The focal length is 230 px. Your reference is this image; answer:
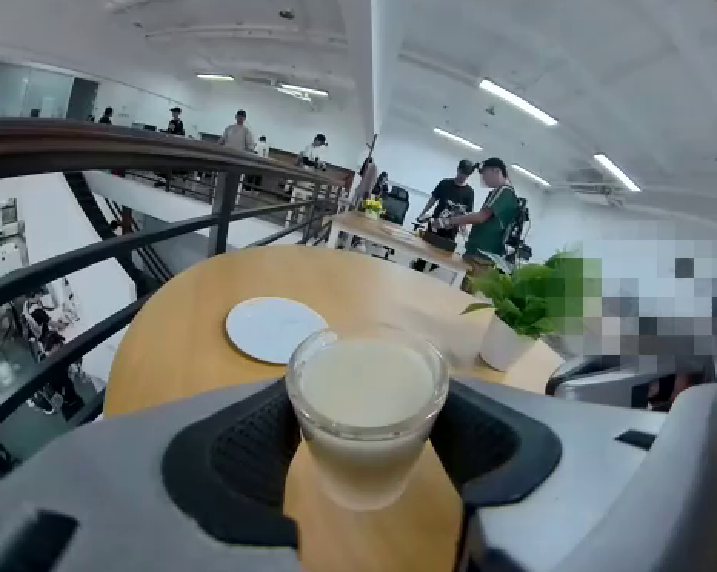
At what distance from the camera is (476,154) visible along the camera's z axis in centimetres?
538.2

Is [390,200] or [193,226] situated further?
[390,200]

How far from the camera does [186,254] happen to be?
380.6 centimetres

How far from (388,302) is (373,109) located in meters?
3.37

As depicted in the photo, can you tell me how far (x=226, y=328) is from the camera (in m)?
0.30

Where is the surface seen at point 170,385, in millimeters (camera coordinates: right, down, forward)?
(-200, 110, 204)

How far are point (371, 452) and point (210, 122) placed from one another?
8234mm

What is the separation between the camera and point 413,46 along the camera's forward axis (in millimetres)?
2602

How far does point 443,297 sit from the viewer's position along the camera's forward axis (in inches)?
28.35

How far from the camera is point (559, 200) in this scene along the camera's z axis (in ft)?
17.50

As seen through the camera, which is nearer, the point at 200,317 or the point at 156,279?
the point at 200,317

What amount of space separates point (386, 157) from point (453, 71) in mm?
3033

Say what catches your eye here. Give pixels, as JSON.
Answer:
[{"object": "round clear glass cup", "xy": [368, 408]}]

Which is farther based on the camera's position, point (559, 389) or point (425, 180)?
point (425, 180)

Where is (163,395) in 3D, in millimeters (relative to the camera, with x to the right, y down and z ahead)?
(-198, 117, 191)

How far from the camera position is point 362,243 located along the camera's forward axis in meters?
2.90

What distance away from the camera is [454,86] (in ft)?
11.00

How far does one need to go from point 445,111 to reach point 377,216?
455.8 centimetres
